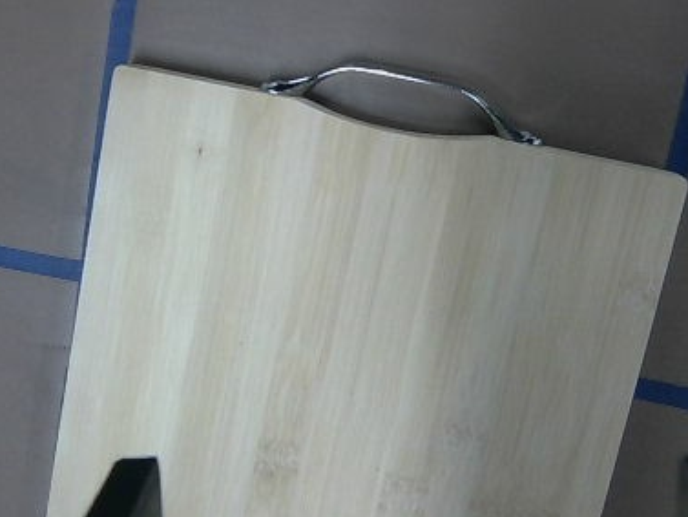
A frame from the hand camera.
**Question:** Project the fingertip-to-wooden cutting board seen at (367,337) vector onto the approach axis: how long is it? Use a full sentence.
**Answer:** The gripper's remaining advance to be level with the wooden cutting board seen at (367,337) is 197 millimeters.

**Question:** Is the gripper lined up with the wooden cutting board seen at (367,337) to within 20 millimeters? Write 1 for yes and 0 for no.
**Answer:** 0

